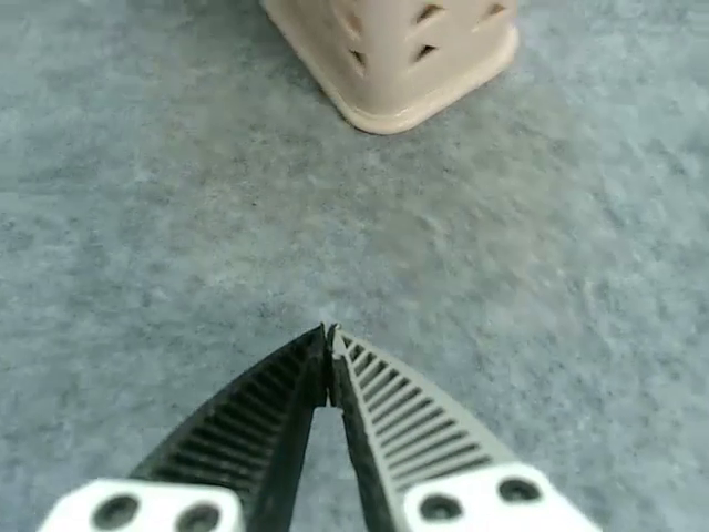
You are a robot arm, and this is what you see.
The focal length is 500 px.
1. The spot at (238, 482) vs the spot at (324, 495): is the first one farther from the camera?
nope
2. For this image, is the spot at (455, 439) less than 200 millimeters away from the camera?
yep
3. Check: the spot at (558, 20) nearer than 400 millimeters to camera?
yep
